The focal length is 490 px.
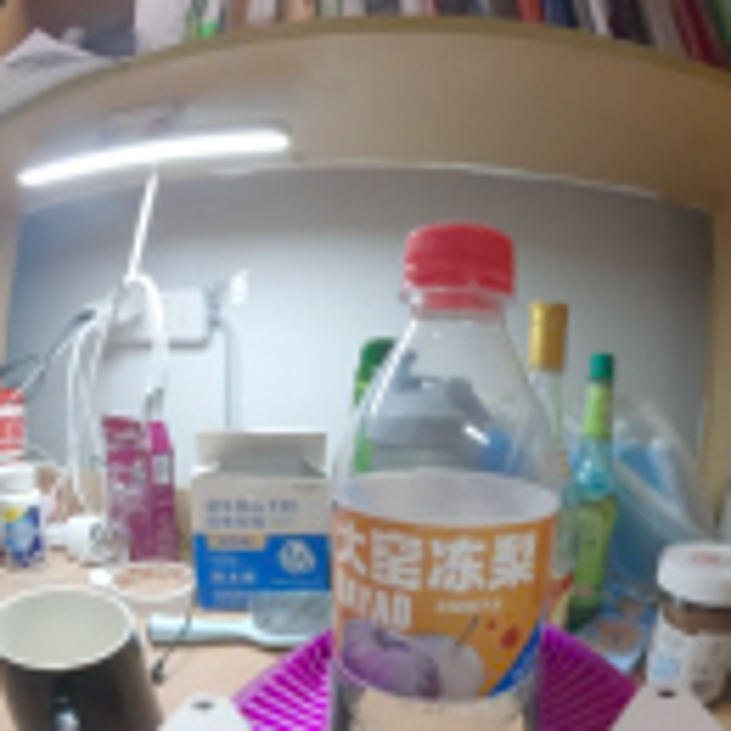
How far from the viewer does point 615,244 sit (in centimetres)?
65.9

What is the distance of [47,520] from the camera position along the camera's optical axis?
47.5 centimetres

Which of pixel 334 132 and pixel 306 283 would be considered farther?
pixel 306 283

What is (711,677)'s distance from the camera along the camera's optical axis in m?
0.219

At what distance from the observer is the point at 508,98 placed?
1.184ft

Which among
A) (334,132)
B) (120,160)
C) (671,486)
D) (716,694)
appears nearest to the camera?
(716,694)

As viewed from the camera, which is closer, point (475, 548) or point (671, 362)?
point (475, 548)

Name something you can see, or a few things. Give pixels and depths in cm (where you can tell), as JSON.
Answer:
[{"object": "clear plastic water bottle", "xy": [452, 565]}, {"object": "red cap", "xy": [463, 261], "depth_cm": 10.2}, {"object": "dark mug", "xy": [70, 666]}]

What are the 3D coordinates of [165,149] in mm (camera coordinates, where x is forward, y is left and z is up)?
(395, 190, 204)

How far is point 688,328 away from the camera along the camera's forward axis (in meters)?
0.643

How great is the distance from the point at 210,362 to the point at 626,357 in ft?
2.019

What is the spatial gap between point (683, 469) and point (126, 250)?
0.831 m

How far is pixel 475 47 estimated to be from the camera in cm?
29.5

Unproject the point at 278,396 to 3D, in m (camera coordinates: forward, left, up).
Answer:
(0.703, 0.127, -0.042)

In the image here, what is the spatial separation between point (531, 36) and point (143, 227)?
394mm

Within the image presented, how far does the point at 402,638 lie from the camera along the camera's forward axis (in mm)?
88

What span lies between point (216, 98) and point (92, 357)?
47.2 centimetres

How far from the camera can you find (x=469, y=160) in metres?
0.506
